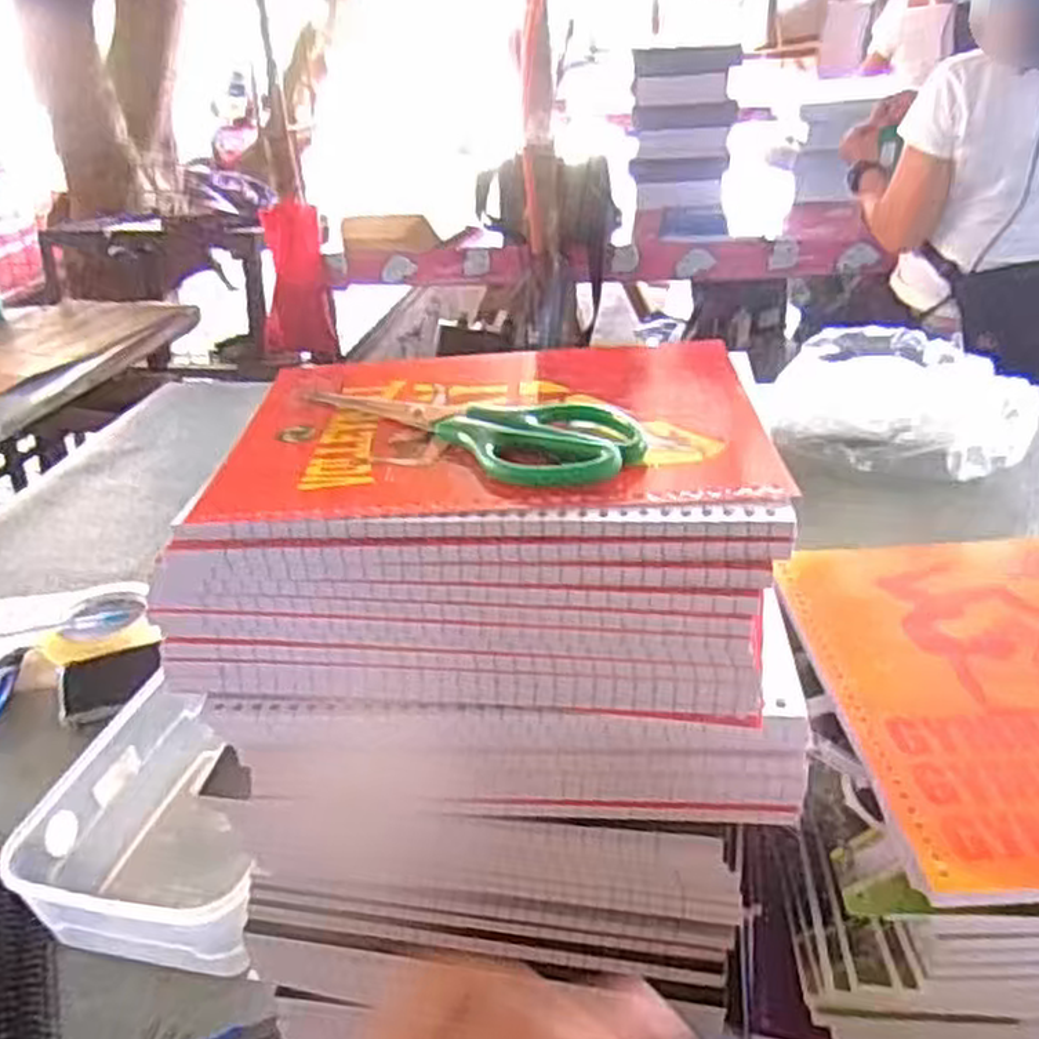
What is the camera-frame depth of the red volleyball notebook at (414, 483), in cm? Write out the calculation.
Opposite edges: (181, 518), (796, 494)
Physical size across the line of sight ≈ 23.3 cm
Size in pixels = √((796 − 181)² + (518 − 494)²) = 615 px
Focal length ≈ 990 px
Distance = focal length × physical size / size in pixels = 990 × 23.3 / 615 = 37.5 cm
